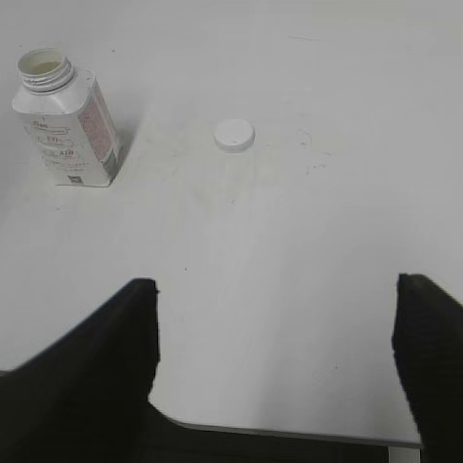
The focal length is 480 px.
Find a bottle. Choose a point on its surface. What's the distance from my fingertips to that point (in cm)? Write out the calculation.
Where the fingertips would meet: at (277, 311), depth: about 12.1 cm
Bottle: at (60, 105), depth: about 37.2 cm
Ahead = object depth - fingertip depth = 37.2 - 12.1 = 25.1 cm
Right of the fingertips: about -17.0 cm
Down from the fingertips: about -10.6 cm
Straight-line distance = sqrt(ahead^2 + right^2 + down^2) = sqrt(25.1^2 + (-17.0)^2 + (-10.6)^2) = 32.1 cm
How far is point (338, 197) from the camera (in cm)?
43.3
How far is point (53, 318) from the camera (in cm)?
36.7
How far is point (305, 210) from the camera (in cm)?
42.5
